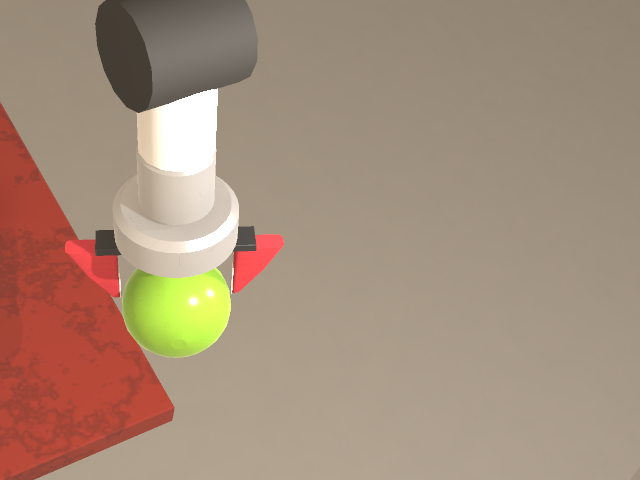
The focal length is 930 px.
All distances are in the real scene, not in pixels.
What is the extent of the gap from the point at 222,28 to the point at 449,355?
5.346ft

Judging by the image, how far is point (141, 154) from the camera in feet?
1.700

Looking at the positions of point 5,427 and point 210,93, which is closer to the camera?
point 210,93

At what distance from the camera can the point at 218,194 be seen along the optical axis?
0.569 meters

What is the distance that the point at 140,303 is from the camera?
591mm

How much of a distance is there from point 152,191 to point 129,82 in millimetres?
80

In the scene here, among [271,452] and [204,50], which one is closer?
[204,50]

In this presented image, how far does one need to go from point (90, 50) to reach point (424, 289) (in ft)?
3.506

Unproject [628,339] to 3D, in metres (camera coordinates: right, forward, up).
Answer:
(0.718, 2.159, -0.232)

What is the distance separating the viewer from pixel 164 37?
0.444 metres

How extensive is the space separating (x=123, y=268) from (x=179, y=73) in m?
1.572

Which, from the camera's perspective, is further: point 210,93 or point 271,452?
point 271,452

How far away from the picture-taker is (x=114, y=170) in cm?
215.5

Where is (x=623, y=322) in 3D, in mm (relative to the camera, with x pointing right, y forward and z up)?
(717, 2191, -195)

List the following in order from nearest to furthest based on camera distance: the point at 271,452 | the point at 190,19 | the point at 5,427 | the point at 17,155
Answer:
the point at 190,19 < the point at 5,427 < the point at 17,155 < the point at 271,452

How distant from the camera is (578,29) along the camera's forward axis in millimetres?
2974

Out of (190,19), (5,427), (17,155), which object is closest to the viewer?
(190,19)

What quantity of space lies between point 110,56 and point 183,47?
0.155 ft

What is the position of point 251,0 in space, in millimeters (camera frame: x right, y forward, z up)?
(-199, 2697, 696)

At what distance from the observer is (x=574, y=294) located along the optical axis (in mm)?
2215

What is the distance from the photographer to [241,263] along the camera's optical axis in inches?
23.70

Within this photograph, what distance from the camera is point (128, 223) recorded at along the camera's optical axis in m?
0.544

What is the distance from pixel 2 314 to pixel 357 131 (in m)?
1.573
